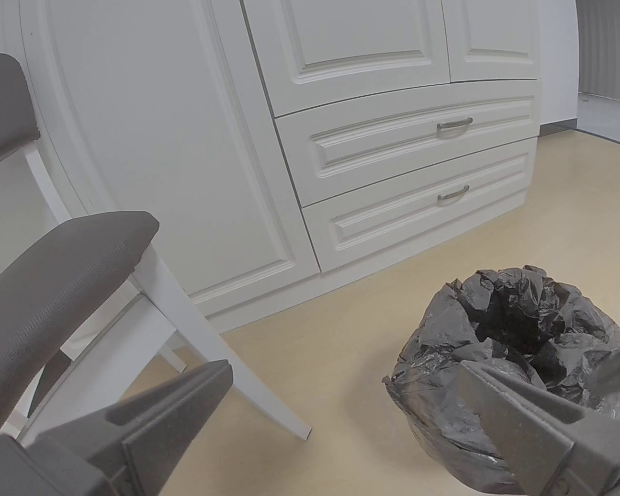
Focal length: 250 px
What's the z-distance of pixel (379, 283) from the camera? (Unit: millimetres) Tell me briefly.
The distance from the camera to pixel (379, 283) is 639 millimeters.
What's the z-distance of pixel (149, 242) from the camera? (Unit: millimetres) Tell me briefly.
The distance from the camera to pixel (149, 242) is 158 millimeters.
What's the z-distance of pixel (144, 107) from the camera? (Unit: millimetres) Tell me briefly.
The distance from the camera to pixel (144, 107) is 342 millimeters.
What's the z-distance of pixel (234, 39) from the camera? (Unit: millimetres) Tell me briefly.
The distance from the camera to pixel (234, 39) is 322 millimeters.
What's the z-distance of pixel (186, 232) from the camera? (Unit: millimetres) Tell me briefly.
The distance from the camera to pixel (186, 232) is 475 millimeters.
What's the z-distance of pixel (472, 126) from the camera? (Unit: millimetres) Tell me briefly.
The distance from the camera to pixel (472, 126) is 491 millimeters.
Is distance camera to pixel (243, 270) smaller than 300 millimeters?
No
Distance of pixel (234, 39) relative to pixel (243, 270)? (Unit: millimetres) Tell me briefly.
The distance separating pixel (243, 270) and pixel (234, 39) is roughly 447 millimeters.
